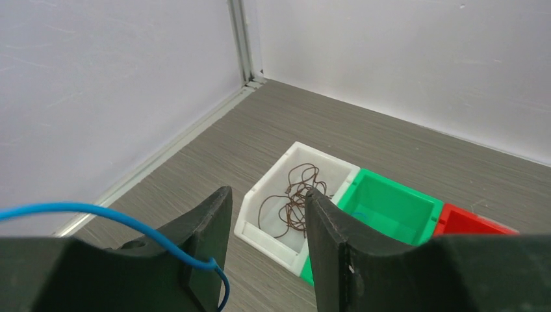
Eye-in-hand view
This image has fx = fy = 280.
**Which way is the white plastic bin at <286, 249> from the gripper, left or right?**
To line up with the white plastic bin at <286, 249>, the gripper must shift right.

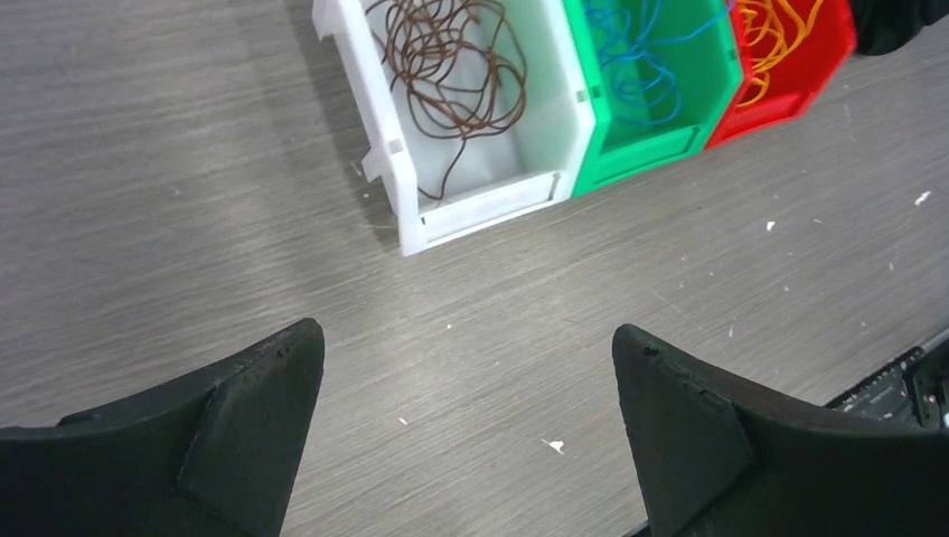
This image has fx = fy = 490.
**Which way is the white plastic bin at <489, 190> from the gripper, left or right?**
To line up with the white plastic bin at <489, 190>, the gripper must shift right.

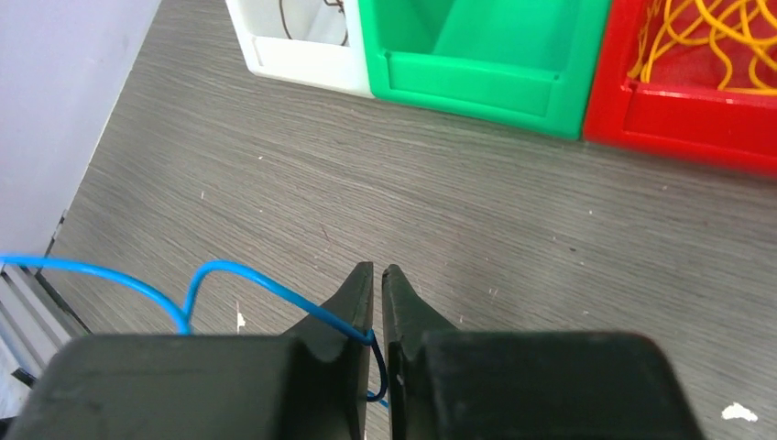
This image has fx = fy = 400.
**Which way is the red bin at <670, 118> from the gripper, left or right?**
To line up with the red bin at <670, 118>, the gripper must shift right.

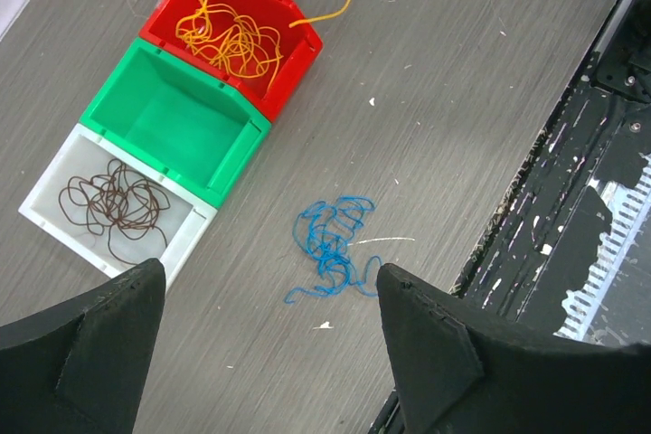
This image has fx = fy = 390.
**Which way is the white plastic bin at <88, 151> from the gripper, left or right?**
To line up with the white plastic bin at <88, 151>, the gripper must shift left.

